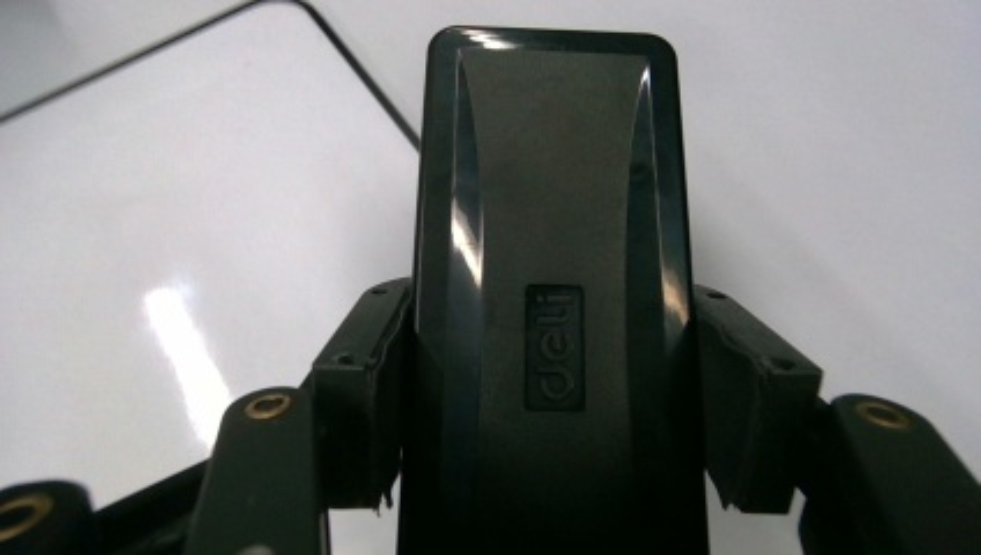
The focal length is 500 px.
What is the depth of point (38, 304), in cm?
15.4
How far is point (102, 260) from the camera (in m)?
0.159
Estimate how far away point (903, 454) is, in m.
0.054
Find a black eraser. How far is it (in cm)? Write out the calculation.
Pixel: (549, 287)
Endpoints: (415, 290), (690, 290)
Size in the image = 690 − 415 = 275 px
Actual size ≈ 4.2 cm
Depth = focal length × actual size / size in the image = 500 × 4.2 / 275 = 7.6 cm
